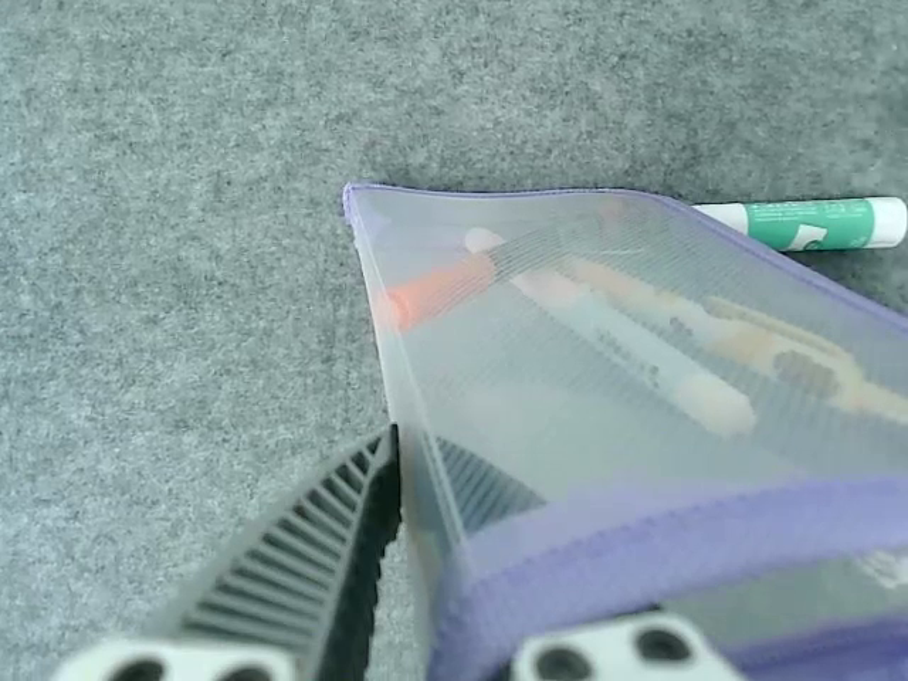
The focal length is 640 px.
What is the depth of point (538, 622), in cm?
8.0
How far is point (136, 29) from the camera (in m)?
0.289
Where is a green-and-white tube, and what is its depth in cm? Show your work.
Pixel: (816, 222)
Edges: (800, 201), (802, 249)
Size in the image = √((802 - 800)² + (249 - 201)²) = 48 px
Real size ≈ 1.9 cm
Depth = focal length × real size / size in the image = 640 × 1.9 / 48 = 25.3 cm
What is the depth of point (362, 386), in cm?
27.1
